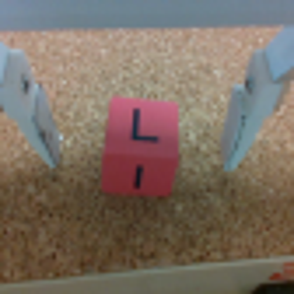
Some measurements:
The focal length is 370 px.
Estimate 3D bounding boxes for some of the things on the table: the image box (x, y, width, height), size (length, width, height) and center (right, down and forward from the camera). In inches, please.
- red letter cube: [102, 98, 76, 98], [1.4, 1.3, 1.4], [-0.1, 0.1, 7.3] in

